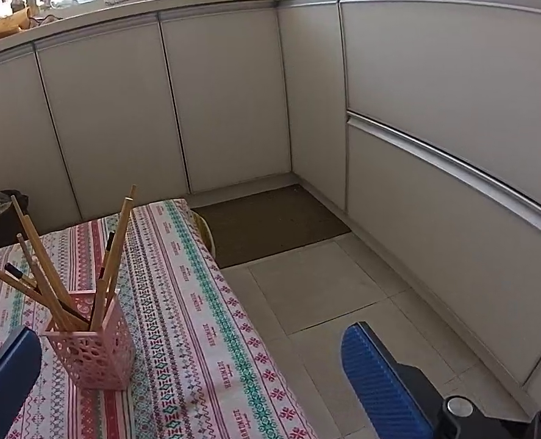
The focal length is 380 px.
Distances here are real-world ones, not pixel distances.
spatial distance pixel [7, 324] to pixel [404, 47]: 0.916 m
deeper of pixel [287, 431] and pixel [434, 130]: pixel [434, 130]
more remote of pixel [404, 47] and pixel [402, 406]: pixel [404, 47]
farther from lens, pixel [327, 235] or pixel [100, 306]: pixel [327, 235]
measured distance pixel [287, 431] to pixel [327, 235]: 0.920 m
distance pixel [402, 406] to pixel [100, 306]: 0.371 m
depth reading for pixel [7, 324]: 0.468 m
